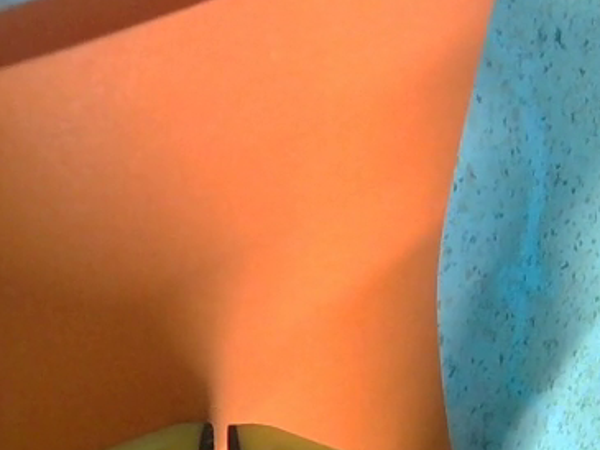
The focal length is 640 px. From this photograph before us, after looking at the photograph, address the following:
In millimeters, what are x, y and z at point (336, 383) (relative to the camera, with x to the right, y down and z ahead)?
(6, 28, 117)

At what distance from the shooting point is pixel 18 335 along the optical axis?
6.7 centimetres

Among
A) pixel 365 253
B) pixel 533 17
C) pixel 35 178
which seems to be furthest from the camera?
pixel 533 17

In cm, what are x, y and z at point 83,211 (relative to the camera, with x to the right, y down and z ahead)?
(-2.4, -0.2, 6.9)

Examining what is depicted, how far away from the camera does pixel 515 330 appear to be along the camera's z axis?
0.181 metres

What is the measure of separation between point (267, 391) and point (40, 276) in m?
0.047

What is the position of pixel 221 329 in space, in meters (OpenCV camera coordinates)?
(-0.011, 0.015, 0.091)

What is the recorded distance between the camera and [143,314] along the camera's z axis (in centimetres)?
8.0

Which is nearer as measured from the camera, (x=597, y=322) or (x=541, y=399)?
(x=541, y=399)

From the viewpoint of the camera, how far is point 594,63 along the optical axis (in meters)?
0.192

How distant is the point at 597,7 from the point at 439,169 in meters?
0.093

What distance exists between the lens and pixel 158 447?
3.07 inches

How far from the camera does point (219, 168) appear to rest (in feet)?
0.275

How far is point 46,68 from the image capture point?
0.204 ft

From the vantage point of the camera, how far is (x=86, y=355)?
0.242ft

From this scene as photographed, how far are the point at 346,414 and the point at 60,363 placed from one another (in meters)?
0.065

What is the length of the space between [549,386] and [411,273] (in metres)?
0.105

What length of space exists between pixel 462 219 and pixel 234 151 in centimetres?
7.7

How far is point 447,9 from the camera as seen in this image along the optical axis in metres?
0.118

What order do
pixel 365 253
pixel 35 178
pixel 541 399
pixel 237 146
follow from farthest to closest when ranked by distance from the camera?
pixel 541 399
pixel 365 253
pixel 237 146
pixel 35 178

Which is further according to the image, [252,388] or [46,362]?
[252,388]

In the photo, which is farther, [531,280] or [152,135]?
[531,280]

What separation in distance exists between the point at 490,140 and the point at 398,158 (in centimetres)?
4.4
